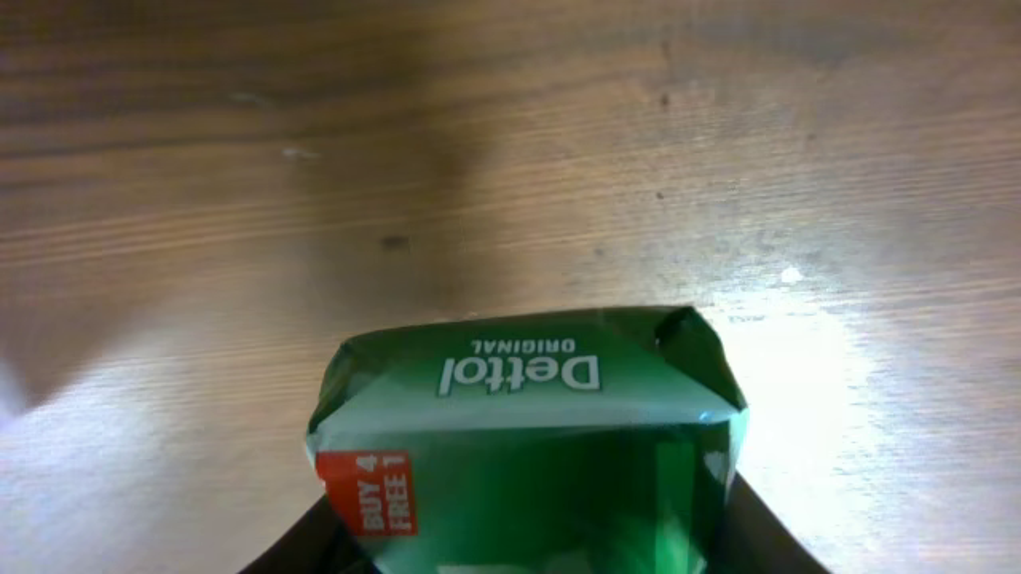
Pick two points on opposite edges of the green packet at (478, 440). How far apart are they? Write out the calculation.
Real size ≈ 5.3 cm
Edge pixels: (307, 440), (741, 440)
Size in pixels = 741 - 307 = 434 px
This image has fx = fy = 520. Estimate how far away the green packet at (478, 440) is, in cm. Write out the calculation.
Depth = focal length · real size / size in pixels = 520 · 5.3 / 434 = 6.4 cm
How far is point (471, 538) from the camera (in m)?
0.066
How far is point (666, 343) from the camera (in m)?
0.070
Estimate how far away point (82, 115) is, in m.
0.147
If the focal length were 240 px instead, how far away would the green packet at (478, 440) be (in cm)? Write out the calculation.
Depth = focal length · real size / size in pixels = 240 · 5.3 / 434 = 2.9 cm
